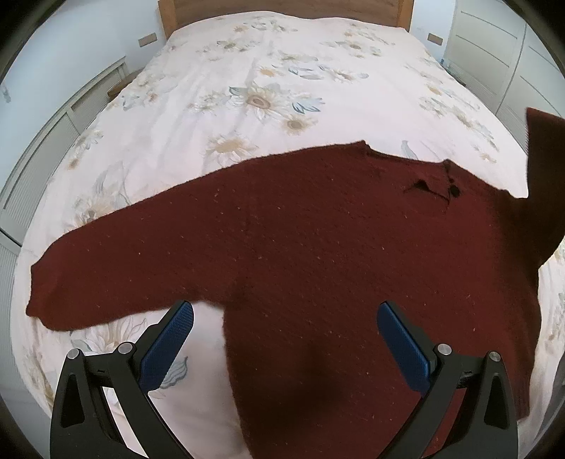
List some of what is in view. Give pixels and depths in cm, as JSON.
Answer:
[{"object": "bed", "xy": [198, 84], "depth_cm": 44.6}, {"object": "dark red sweater", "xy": [303, 225], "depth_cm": 22.9}]

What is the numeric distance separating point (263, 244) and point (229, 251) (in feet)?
0.116

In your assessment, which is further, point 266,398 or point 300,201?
point 300,201

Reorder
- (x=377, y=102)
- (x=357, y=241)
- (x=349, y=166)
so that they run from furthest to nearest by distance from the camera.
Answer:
(x=377, y=102) → (x=349, y=166) → (x=357, y=241)

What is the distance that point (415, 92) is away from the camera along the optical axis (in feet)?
1.446

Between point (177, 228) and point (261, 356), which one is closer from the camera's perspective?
point (261, 356)

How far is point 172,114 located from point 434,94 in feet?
2.447

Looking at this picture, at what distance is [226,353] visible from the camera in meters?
0.175

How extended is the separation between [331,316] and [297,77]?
542 mm

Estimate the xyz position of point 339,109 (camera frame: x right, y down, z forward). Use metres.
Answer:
(0.103, -0.243, 0.353)

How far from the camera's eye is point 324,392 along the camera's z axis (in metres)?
0.156

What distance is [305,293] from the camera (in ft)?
0.649

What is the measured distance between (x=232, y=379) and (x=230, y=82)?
0.592 m

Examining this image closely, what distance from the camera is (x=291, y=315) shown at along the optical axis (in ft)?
0.620

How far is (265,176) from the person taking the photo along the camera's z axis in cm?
25.7

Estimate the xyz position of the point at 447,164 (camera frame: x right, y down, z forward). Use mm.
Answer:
(275, -124, 277)

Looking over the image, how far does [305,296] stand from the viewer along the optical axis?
0.197 metres

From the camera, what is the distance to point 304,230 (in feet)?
0.743
